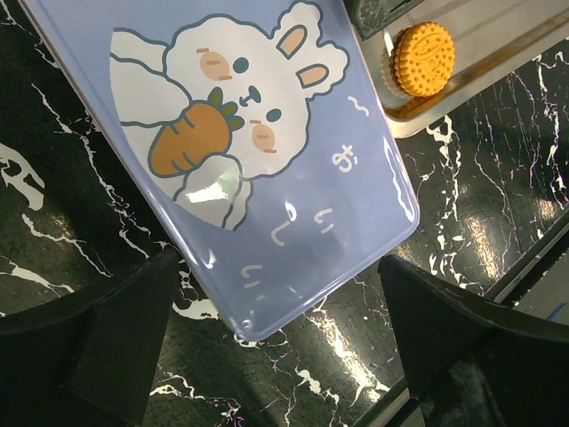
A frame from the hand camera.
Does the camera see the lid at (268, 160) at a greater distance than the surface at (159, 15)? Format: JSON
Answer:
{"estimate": true}
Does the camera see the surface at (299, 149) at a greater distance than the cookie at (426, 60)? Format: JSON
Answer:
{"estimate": false}
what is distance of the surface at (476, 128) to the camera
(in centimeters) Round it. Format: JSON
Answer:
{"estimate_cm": 29}
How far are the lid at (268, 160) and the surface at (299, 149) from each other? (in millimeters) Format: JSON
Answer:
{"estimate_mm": 16}
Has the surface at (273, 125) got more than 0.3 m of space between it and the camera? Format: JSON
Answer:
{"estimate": false}
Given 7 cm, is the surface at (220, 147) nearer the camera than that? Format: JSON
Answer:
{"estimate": false}
